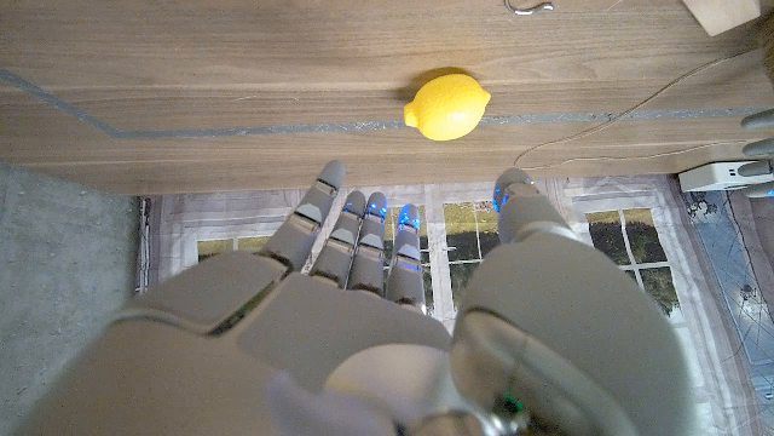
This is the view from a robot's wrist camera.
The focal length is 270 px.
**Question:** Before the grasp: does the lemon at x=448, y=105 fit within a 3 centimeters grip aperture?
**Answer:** No

